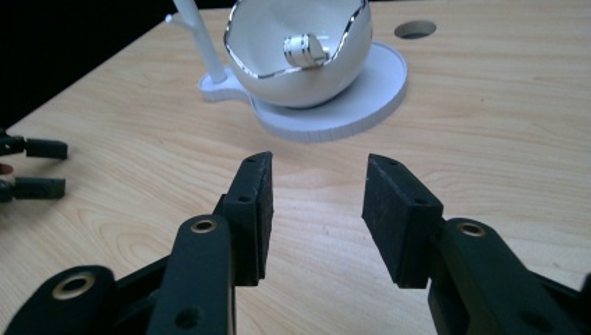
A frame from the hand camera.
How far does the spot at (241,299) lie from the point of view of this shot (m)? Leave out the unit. 0.204
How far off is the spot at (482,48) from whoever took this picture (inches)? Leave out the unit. 12.6
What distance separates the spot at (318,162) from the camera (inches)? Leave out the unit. 10.6
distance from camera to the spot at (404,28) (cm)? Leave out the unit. 39.9
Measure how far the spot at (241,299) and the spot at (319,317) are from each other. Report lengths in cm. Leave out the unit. 5.5
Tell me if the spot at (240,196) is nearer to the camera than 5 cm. no
